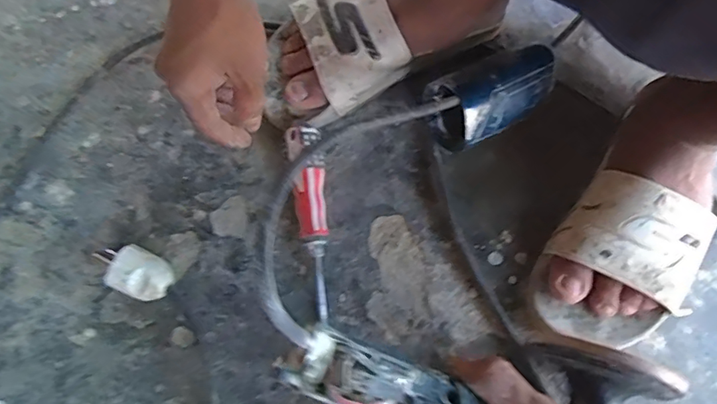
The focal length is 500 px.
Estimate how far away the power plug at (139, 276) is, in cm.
39.5
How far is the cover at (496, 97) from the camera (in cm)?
42.8
